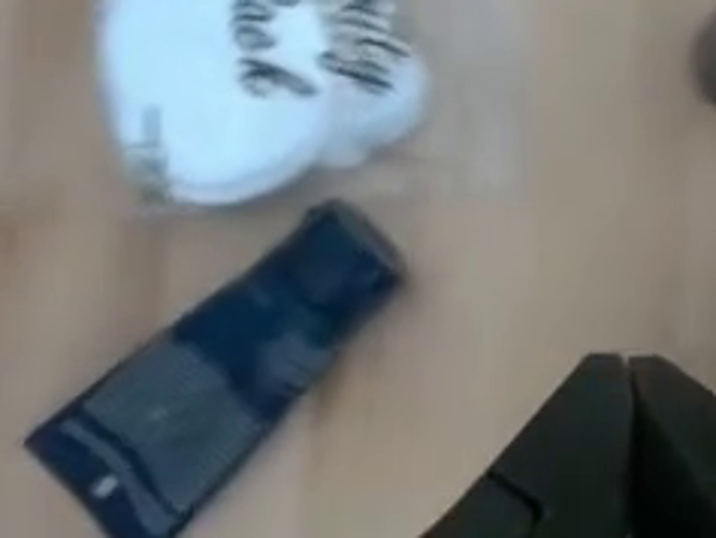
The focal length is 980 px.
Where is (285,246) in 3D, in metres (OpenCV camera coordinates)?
(-0.016, -0.006, 0.249)

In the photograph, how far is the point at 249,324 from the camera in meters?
0.246

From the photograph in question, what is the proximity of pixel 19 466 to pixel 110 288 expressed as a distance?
0.164ft

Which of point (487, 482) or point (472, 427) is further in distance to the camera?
point (472, 427)

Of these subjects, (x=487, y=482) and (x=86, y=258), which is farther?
(x=86, y=258)

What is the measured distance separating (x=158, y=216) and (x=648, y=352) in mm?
133

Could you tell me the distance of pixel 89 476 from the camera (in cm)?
26.5

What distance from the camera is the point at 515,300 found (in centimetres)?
25.2

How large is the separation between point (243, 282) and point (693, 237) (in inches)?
4.51

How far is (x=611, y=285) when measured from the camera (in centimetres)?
24.8

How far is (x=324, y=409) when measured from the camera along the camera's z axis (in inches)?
10.21

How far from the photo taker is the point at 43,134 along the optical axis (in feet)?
0.911

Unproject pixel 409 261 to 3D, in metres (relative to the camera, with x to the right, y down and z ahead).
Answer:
(0.015, -0.002, 0.258)

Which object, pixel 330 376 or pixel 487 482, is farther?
pixel 330 376

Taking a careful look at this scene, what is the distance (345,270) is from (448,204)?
34 mm

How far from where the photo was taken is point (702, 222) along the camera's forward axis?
245 millimetres

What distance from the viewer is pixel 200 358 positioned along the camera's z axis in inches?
9.81

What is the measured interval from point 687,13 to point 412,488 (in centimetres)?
14.4

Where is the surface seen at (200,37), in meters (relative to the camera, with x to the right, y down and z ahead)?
(-0.037, -0.057, 0.249)

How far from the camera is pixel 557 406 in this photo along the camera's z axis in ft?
0.290

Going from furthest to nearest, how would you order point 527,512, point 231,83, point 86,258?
point 86,258 > point 231,83 > point 527,512

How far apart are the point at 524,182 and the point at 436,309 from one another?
0.132ft

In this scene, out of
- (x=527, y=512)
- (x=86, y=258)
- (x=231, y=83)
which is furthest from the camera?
(x=86, y=258)
